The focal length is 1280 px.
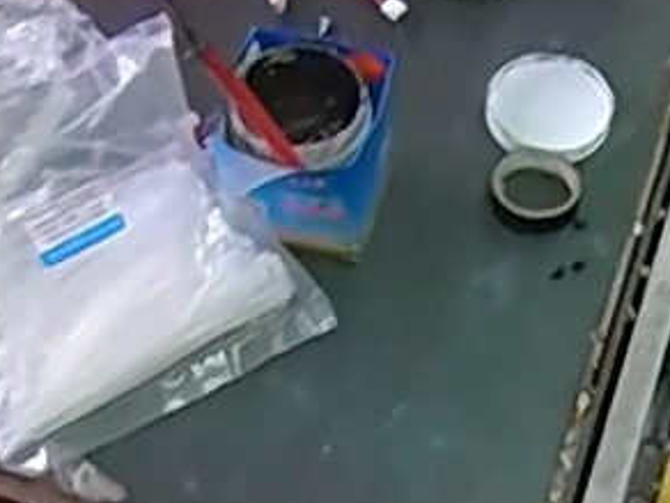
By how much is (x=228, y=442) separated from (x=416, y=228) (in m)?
0.186

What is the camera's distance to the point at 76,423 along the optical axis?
30.32 inches

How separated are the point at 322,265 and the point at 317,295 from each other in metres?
0.031

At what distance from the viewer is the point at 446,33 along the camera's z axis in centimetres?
93.2

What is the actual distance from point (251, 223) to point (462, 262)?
136 mm

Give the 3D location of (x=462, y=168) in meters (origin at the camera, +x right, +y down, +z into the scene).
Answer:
(0.086, -0.056, 0.861)

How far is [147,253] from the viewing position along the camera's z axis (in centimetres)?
80.1

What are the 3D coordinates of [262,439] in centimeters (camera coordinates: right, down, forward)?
(-4.3, 11.2, 77.1)

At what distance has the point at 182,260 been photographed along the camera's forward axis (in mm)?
795

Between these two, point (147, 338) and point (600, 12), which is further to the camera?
point (600, 12)

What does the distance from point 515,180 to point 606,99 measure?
9.6cm

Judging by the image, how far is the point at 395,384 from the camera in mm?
779

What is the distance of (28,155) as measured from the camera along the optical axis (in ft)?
2.755

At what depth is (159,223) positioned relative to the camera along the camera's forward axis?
2.662 ft

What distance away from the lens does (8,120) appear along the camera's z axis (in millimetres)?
844

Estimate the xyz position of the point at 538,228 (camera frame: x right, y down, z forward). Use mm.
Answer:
(134, -15, 838)

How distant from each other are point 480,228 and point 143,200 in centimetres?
21.6

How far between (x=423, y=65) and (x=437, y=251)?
0.510 ft

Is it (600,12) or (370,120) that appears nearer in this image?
(370,120)

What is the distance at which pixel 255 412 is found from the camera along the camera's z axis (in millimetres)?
782

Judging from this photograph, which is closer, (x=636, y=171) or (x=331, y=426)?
(x=331, y=426)
